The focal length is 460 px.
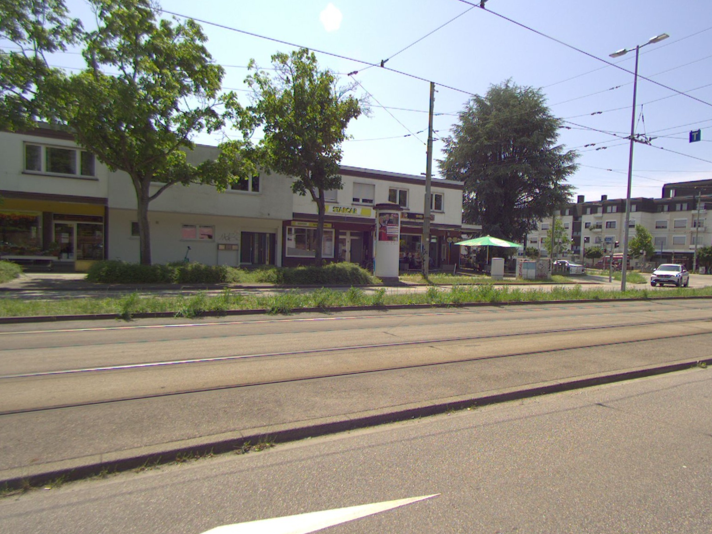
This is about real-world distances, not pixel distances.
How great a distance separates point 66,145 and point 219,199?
25.2ft

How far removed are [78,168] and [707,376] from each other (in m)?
27.4

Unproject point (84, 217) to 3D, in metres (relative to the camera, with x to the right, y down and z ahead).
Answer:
(-18.39, -3.22, 32.11)

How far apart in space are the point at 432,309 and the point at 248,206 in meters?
18.4

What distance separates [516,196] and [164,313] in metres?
42.4

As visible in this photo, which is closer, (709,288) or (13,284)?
(13,284)

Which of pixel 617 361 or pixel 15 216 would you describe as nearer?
pixel 617 361

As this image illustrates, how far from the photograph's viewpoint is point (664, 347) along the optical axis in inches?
312

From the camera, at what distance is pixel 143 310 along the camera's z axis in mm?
9618

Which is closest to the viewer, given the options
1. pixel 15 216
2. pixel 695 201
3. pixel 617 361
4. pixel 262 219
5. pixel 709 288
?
pixel 617 361

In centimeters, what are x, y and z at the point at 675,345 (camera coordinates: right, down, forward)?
(587, 138, 806)

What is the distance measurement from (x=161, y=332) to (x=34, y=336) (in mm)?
1769

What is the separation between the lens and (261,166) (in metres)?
28.2

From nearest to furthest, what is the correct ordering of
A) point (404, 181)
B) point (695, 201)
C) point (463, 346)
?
1. point (463, 346)
2. point (404, 181)
3. point (695, 201)

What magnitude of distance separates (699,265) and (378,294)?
7485cm

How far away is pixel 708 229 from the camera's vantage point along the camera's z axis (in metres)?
71.5

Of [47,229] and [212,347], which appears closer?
[212,347]

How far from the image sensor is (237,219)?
29654 millimetres

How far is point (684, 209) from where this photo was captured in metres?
74.4

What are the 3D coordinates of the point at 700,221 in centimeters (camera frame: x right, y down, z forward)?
(5712, -734, 7263)

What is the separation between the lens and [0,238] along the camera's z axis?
2497 centimetres

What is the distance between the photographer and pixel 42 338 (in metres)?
7.33

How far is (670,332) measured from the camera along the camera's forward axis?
9464mm
